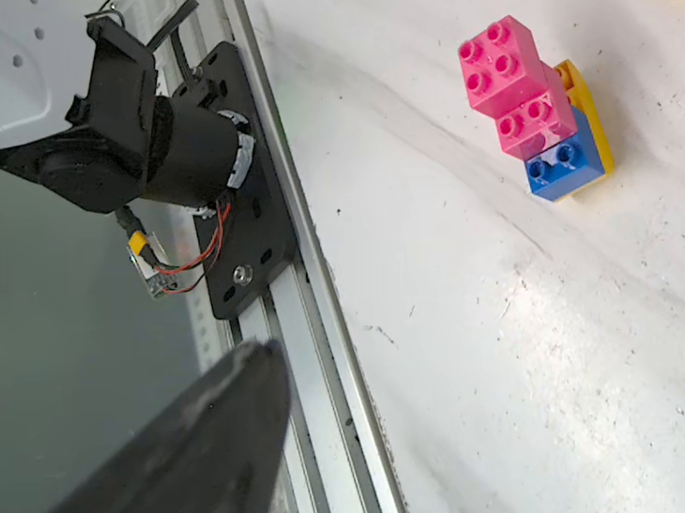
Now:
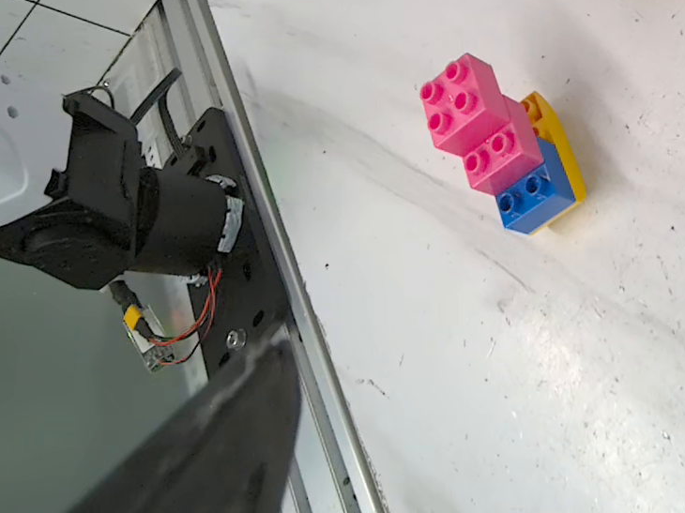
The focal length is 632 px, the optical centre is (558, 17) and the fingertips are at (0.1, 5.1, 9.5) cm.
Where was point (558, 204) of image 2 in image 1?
[587, 175]
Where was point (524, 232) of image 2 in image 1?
[548, 199]
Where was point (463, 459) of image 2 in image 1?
[470, 412]
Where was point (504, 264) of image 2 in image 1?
[523, 228]
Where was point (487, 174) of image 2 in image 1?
[520, 139]
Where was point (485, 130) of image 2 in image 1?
[522, 95]
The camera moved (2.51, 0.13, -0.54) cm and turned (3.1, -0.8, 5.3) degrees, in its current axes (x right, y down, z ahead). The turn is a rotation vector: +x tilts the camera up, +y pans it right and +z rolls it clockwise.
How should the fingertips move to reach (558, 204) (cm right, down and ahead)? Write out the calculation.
Same point in image 1: (587, 175)
Lens distortion: small
Without the rotation = (587, 175) rotated by (-3.1, 0.8, -5.3) degrees = (613, 208)
Disparity in x = 613 - 558 = 55 px
Pixels from centre = 613 - 558 = 55 px
Depth = (focal length · move right - pixels from centre · move ahead) / disparity = (632 · 2.51 - 55 · (-0.54)) / 55 = (1586.32 - (-29.7)) / 55 = 1616.02 / 55 = 29.4 cm
Right of the camera ≈ 0.0 cm
Down from the camera ≈ 8.1 cm
From the fingertips = (right, down, depth) - fingertips = (0.0, 8.1, 29.4) - (0.1, 5.1, 9.5) = (-0.1, 3.0, 19.9) cm
Between the fingers? no
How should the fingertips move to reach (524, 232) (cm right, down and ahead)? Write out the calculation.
Same point in image 1: (548, 199)
Lens distortion: small
Without the rotation = (548, 199) rotated by (-3.1, 0.8, -5.3) degrees = (575, 236)
Disparity in x = 575 - 524 = 51 px
Pixels from centre = 575 - 558 = 17 px
Depth = (focal length · move right - pixels from centre · move ahead) / disparity = (632 · 2.51 - 17 · (-0.54)) / 51 = (1586.32 - (-9.18)) / 51 = 1595.5 / 51 = 31.3 cm
Right of the camera ≈ -1.7 cm
Down from the camera ≈ 9.9 cm
From the fingertips = (right, down, depth) - fingertips = (-1.7, 9.9, 31.3) - (0.1, 5.1, 9.5) = (-1.8, 4.8, 21.8) cm
Between the fingers? no
